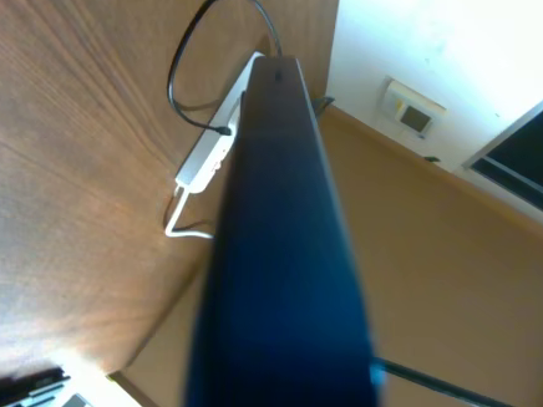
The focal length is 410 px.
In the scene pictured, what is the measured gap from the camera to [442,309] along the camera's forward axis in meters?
0.90

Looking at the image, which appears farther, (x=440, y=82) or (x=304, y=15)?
(x=440, y=82)

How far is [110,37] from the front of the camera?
1.001 feet

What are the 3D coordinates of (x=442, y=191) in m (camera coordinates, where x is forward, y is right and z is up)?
(0.967, 0.412, 0.030)

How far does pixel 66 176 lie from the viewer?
1.160 feet

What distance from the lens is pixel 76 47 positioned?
284mm

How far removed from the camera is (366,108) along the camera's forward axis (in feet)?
3.11

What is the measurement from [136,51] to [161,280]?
19.63 inches

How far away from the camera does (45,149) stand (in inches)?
12.39

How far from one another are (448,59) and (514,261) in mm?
523

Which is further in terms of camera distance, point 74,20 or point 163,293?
point 163,293

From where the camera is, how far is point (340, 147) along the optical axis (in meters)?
1.02

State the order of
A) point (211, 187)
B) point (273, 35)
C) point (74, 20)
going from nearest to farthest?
point (74, 20) → point (273, 35) → point (211, 187)

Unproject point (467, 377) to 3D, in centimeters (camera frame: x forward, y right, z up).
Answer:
(7.6, 3.7, -3.3)

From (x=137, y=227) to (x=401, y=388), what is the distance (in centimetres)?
66.5

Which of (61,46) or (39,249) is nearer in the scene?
(61,46)

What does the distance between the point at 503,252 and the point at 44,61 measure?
0.97 meters

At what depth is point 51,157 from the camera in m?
0.32

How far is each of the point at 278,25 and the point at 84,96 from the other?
0.32m

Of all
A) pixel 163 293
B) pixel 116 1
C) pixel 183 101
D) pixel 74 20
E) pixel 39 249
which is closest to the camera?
pixel 74 20

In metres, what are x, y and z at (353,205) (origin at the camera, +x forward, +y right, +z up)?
(0.976, 0.197, -0.006)

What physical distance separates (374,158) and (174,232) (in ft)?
1.85

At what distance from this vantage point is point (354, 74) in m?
0.85
